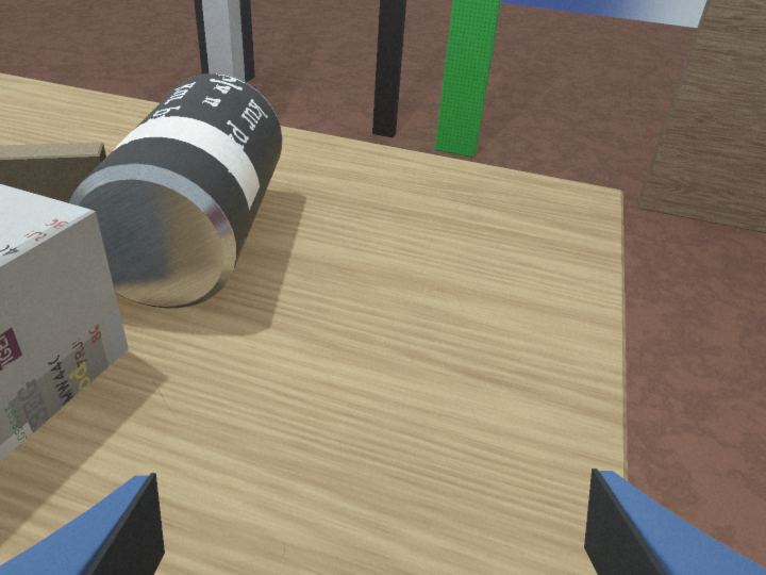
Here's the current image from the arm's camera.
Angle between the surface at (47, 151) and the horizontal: 2 deg
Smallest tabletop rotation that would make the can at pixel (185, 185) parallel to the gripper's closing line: 88 deg
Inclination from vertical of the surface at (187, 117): 85 deg
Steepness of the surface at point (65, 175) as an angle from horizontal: 90 deg
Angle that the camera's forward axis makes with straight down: 55 deg
